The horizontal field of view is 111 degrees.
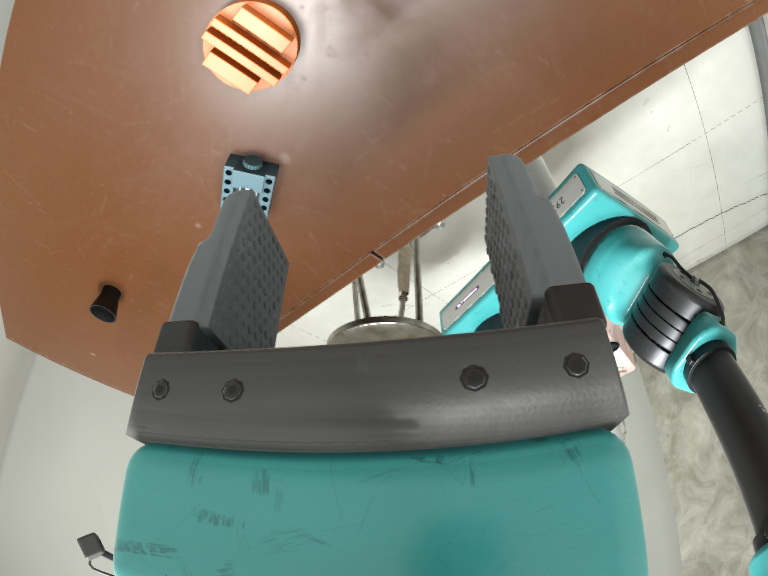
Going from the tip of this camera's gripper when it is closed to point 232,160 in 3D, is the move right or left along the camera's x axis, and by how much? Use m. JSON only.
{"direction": "left", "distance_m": 0.116}

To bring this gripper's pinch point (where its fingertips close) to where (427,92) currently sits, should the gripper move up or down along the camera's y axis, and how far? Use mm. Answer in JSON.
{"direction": "up", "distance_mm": 112}

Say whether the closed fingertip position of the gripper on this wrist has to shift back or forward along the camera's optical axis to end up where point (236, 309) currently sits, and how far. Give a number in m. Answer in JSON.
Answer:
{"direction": "back", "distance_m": 0.027}

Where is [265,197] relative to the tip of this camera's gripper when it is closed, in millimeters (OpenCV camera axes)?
(-95, -50, 182)

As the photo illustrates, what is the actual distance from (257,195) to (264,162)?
0.032 meters

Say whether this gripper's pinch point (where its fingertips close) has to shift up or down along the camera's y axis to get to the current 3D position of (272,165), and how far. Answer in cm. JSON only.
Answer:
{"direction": "up", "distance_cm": 7.3}

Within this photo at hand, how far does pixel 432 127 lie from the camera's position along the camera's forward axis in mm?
275

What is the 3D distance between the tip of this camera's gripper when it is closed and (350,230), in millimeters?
235

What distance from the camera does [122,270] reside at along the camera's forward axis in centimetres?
39.8

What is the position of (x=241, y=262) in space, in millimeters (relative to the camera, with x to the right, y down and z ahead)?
(-41, -7, 108)

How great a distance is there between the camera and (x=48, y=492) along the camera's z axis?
138.1 cm

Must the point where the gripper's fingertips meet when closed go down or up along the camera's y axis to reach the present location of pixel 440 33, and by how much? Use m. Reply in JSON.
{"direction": "up", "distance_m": 0.139}

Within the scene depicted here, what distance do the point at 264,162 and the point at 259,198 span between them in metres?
0.030

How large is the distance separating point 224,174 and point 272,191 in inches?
1.62

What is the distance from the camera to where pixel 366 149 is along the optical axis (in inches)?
11.46

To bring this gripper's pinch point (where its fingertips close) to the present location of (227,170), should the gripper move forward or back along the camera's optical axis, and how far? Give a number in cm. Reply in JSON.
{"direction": "forward", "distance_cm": 15.6}

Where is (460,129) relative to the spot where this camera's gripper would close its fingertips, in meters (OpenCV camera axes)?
(0.060, -0.094, 0.147)

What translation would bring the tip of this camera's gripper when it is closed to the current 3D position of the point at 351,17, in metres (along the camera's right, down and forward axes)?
(-0.018, -0.145, 0.079)

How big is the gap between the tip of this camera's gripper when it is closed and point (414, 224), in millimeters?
234

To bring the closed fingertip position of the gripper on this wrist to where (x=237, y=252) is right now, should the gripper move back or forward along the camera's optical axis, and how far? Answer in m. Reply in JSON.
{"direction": "back", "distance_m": 0.023}
